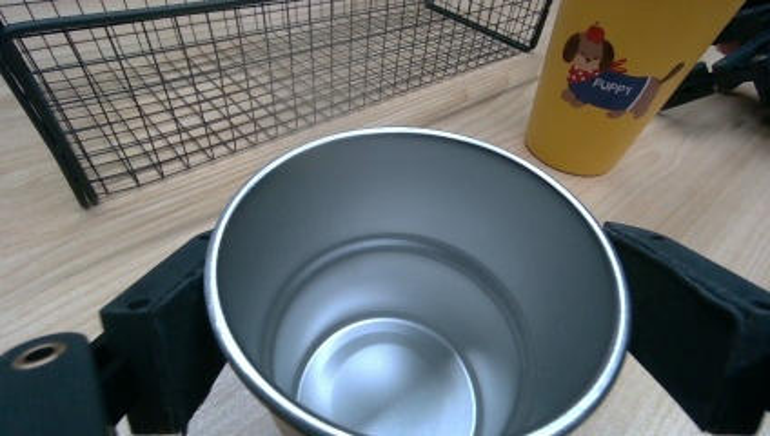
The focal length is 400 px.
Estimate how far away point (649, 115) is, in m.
0.208
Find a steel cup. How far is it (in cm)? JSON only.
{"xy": [413, 291], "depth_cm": 11.5}
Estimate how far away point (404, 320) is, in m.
0.120
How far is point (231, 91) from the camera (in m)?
0.272
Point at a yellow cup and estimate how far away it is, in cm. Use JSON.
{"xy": [627, 82], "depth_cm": 19.1}
